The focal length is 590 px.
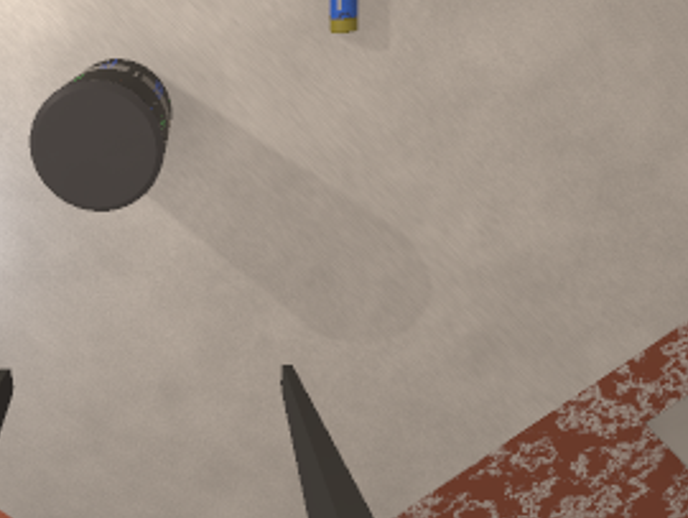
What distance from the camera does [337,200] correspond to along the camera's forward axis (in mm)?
453

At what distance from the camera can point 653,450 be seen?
65.69 inches

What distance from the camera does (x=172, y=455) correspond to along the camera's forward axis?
521 millimetres

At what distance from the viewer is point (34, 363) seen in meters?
0.450

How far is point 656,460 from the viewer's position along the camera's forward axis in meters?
1.685

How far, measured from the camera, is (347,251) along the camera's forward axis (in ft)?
1.554

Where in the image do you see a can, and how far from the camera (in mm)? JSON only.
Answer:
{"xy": [103, 136], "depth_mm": 286}
